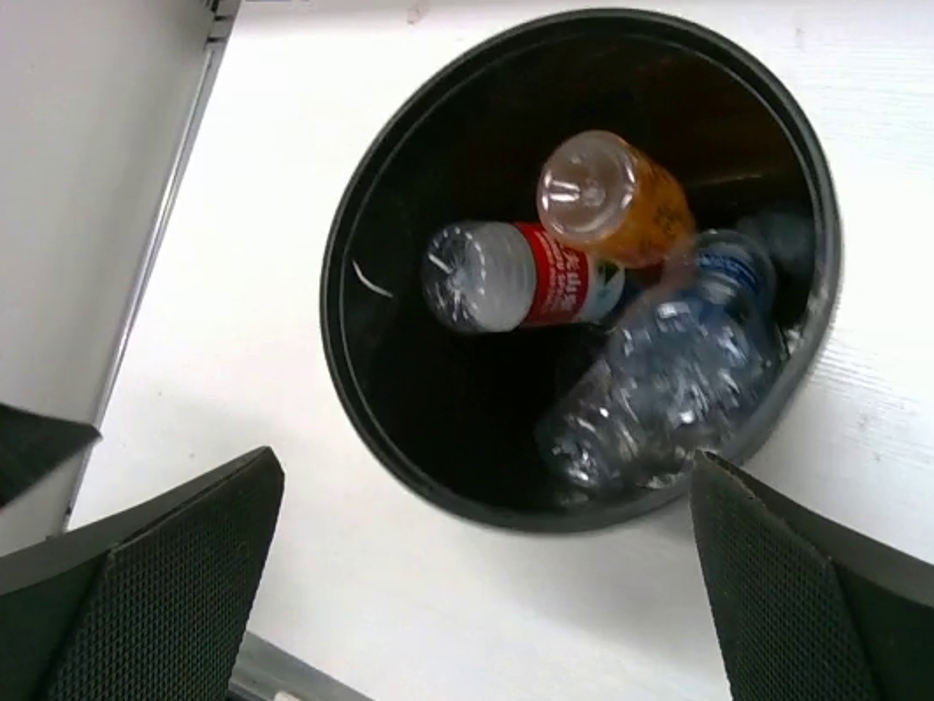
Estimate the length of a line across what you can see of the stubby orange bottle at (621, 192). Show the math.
Real span ≈ 5.8 cm
Edges: (591, 254), (642, 152)
Span in pixels = √((642 - 591)² + (254 - 152)²) = 114 px
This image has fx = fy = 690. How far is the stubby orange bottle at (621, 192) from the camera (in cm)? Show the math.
Distance from the camera = focal length · real span / span in pixels = 690 · 5.8 / 114 = 35.1 cm
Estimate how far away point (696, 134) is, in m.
0.342
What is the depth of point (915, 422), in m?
0.467
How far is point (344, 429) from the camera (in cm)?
65.4
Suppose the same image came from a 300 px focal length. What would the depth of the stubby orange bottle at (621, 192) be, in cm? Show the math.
Distance from the camera = focal length · real span / span in pixels = 300 · 5.8 / 114 = 15.3 cm
